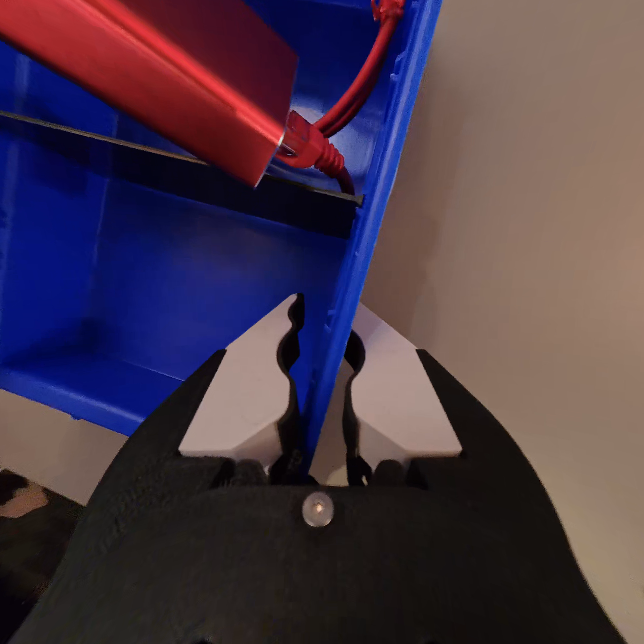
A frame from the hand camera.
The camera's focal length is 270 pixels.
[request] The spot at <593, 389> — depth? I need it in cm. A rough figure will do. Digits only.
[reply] 16
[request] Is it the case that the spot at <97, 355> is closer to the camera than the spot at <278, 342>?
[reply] nope
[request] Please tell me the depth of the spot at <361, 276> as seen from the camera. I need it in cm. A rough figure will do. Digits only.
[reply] 9
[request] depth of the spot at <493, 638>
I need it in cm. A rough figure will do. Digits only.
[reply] 4
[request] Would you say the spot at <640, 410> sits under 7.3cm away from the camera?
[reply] nope
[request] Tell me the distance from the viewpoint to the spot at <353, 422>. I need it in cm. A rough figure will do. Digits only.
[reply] 7
